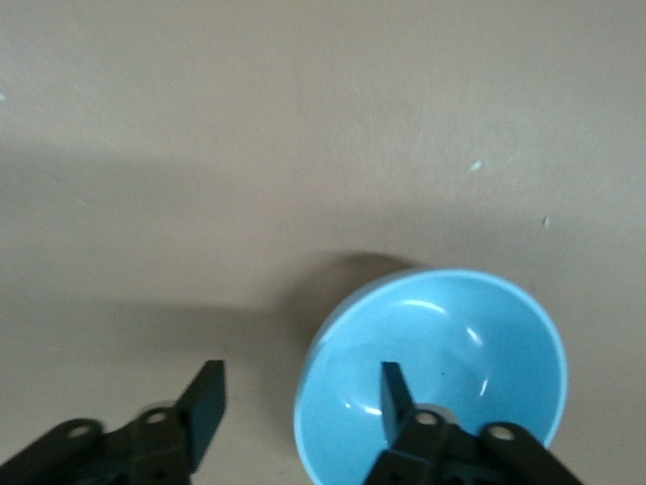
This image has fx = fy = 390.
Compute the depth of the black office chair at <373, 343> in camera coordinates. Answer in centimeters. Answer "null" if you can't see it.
null
Find the blue bowl. Give the pixel, then the depth in centimeters. Answer "null" if you can't see it.
<474, 333>, 21.0 cm
